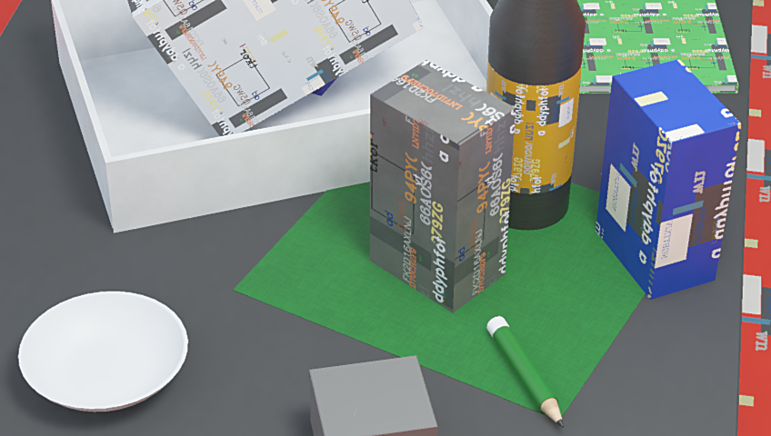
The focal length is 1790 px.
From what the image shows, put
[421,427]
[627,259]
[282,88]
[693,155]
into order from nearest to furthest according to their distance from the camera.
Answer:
[421,427], [693,155], [627,259], [282,88]

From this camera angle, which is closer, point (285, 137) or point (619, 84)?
point (619, 84)

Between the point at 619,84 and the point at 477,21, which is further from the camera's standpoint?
the point at 477,21

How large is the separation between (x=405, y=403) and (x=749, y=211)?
1.352m

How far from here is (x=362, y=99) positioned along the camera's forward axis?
1649 millimetres

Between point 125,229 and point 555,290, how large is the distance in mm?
365

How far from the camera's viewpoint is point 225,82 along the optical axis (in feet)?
5.077

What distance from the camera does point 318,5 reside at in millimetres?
1526

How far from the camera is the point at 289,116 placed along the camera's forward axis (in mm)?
1629

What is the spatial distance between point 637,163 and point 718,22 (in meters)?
0.387

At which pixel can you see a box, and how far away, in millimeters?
[665,177], 1366 millimeters

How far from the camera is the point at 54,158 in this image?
1584 millimetres

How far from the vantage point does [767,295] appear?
239.2 cm

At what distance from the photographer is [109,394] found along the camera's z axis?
135.7cm

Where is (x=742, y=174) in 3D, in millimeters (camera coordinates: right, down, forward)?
(313, -38, 1572)

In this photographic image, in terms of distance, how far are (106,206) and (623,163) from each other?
43.8cm

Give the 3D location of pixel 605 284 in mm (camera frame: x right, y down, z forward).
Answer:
(179, 54, 1460)

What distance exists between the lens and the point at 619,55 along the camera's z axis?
1695mm
